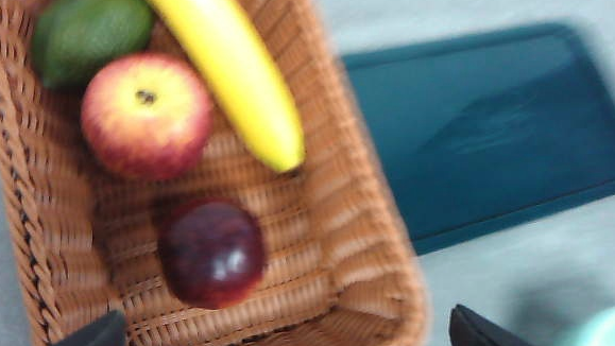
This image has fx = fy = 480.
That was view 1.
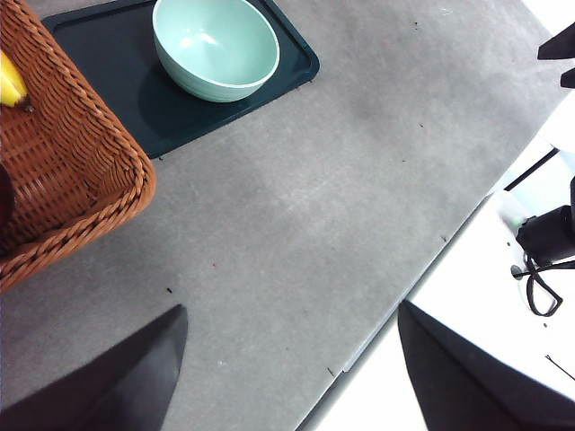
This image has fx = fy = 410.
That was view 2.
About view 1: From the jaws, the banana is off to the left as seen in the photo.
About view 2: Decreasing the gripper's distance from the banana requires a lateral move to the left.
